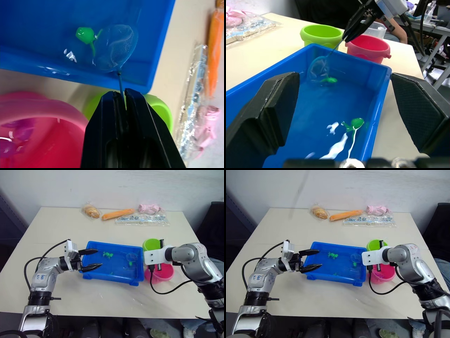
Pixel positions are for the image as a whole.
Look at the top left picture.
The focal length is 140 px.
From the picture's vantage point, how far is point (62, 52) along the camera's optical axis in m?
0.16

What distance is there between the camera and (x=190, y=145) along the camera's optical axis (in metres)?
0.44

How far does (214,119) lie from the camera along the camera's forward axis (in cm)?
47.7

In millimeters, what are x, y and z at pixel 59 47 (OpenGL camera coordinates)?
(-61, 41, -157)

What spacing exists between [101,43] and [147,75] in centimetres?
7.3

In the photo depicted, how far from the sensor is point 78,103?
19.0cm

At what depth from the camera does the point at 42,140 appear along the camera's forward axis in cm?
16.1

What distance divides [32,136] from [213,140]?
59.3 cm

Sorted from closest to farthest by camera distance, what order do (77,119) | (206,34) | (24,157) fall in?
(77,119)
(24,157)
(206,34)

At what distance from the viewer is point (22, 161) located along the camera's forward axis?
0.15 m

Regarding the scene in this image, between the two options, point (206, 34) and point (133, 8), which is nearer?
point (133, 8)

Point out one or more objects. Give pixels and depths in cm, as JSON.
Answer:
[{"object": "green fish", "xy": [85, 35], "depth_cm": 16.1}]

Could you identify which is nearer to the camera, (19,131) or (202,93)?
(19,131)

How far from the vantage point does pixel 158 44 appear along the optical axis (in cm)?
18.4

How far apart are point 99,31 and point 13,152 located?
0.17m

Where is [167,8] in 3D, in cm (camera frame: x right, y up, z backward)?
(7.6, 10.1, -18.4)

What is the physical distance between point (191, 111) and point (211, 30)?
248mm

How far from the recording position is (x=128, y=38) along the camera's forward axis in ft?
0.49
